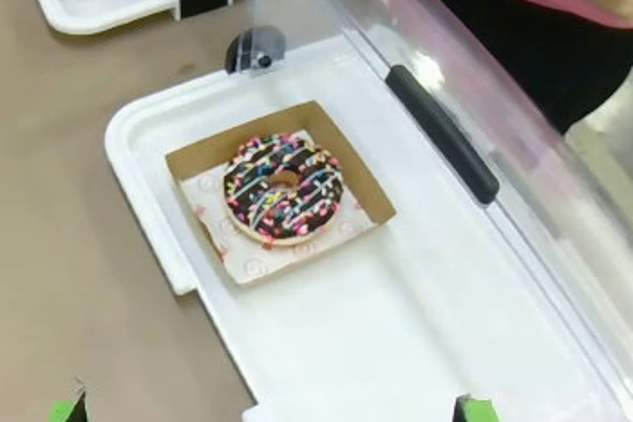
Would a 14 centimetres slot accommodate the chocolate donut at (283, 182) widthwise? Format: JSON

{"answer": true}

